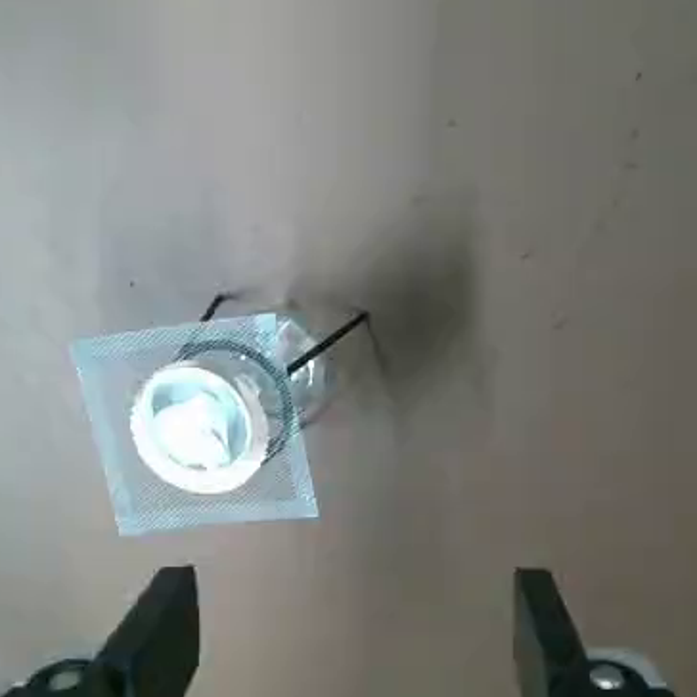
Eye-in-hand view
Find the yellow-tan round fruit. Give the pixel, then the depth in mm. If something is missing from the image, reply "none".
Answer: none
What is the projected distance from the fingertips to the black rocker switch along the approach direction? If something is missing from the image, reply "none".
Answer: none
